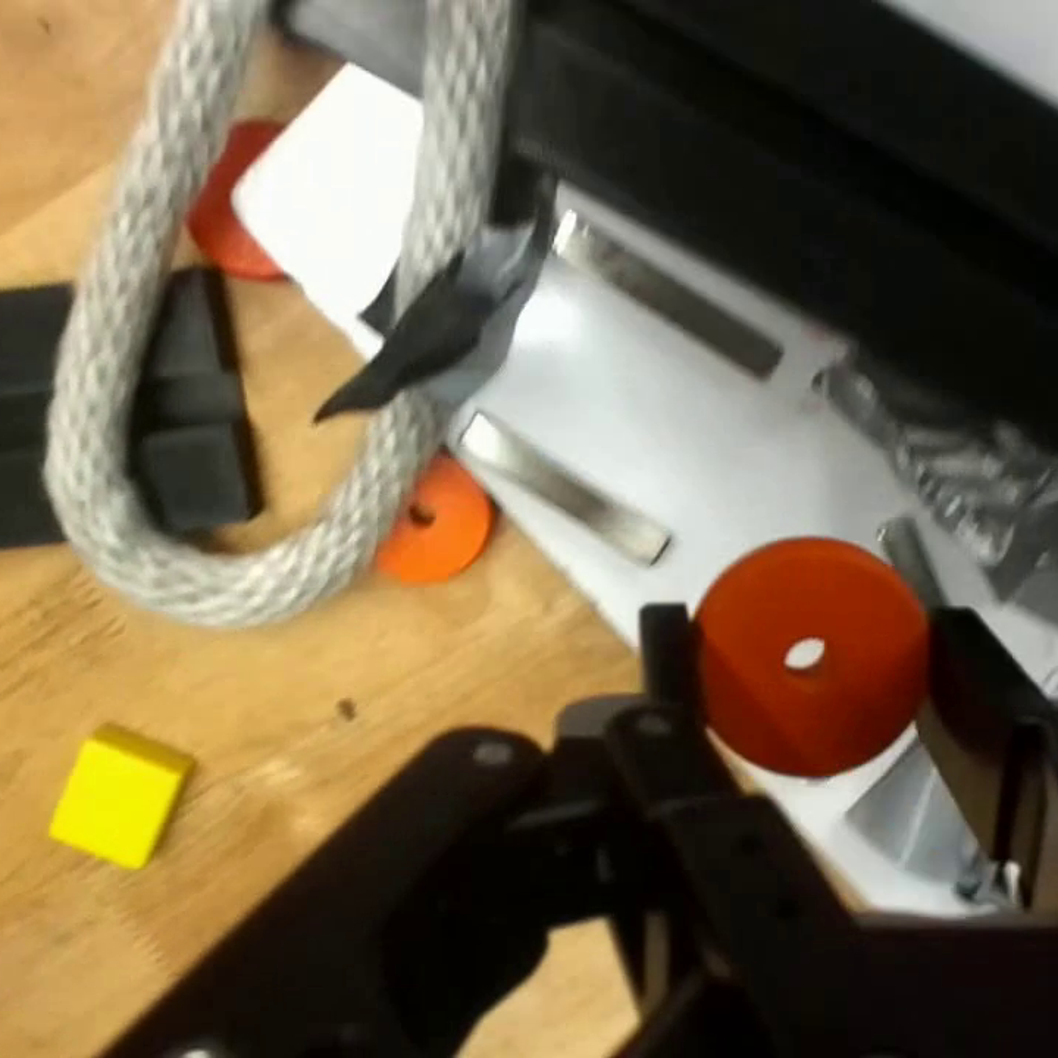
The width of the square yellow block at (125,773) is 1.1 inches.
